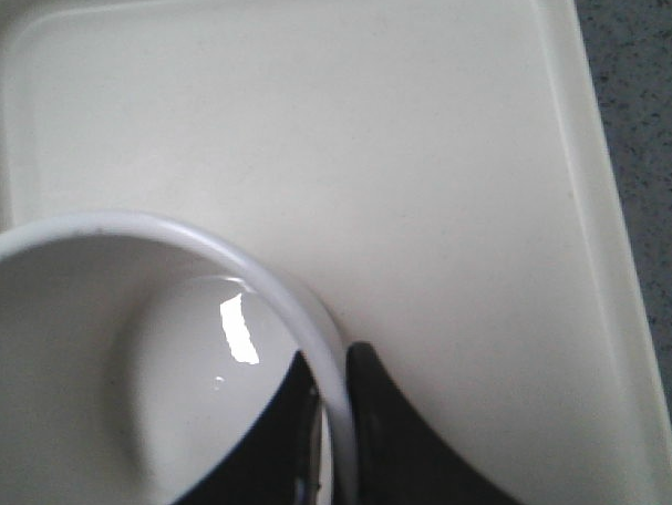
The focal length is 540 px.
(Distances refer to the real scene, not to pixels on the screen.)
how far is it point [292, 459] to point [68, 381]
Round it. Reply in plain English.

The segment joining point [292, 459] and point [68, 381] has a length of 11 centimeters.

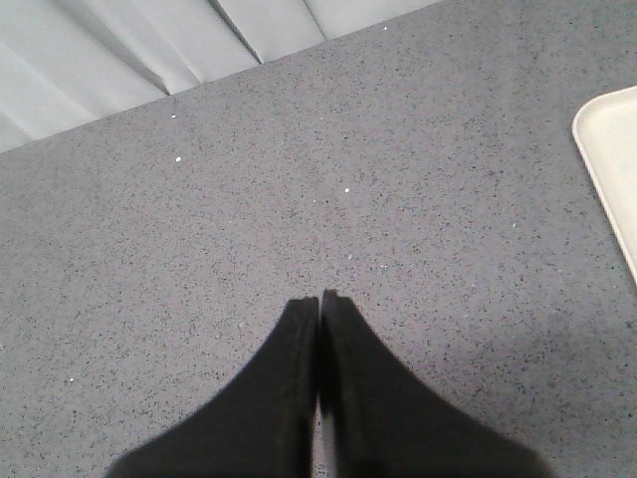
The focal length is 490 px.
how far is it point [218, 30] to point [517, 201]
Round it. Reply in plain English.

The segment joining point [218, 30] and point [517, 201] has a length of 39 centimeters.

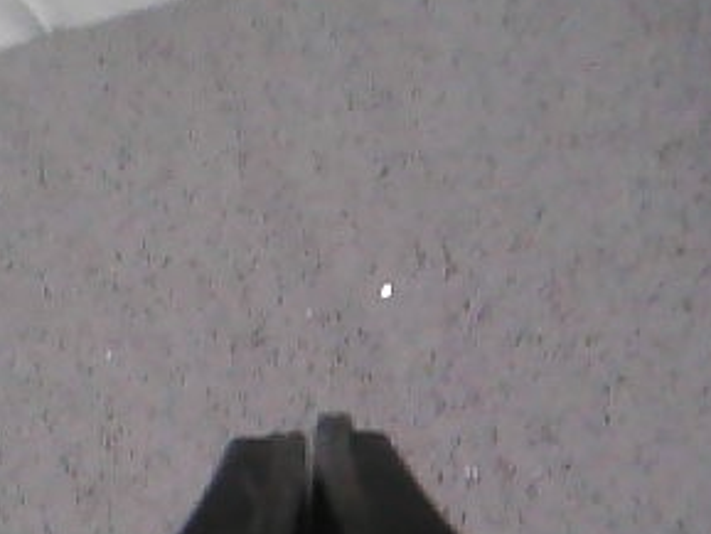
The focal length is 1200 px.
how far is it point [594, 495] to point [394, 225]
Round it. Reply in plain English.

The segment joining point [594, 495] and point [394, 225] has a length of 15 centimeters.

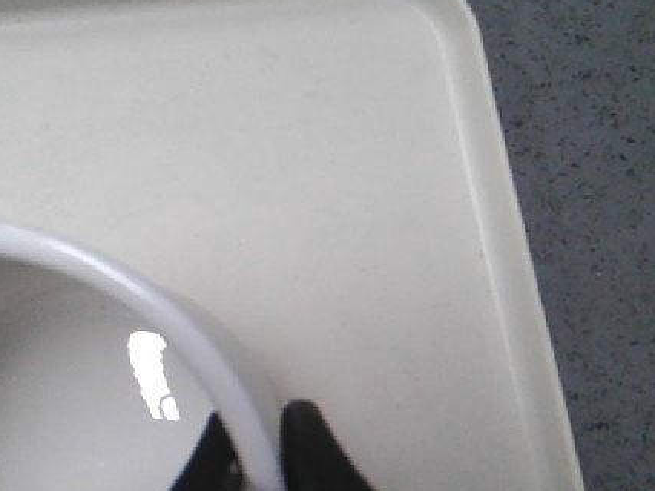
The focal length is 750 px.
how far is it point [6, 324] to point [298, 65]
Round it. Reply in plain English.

The segment joining point [6, 324] and point [298, 65] has a length of 13 centimeters.

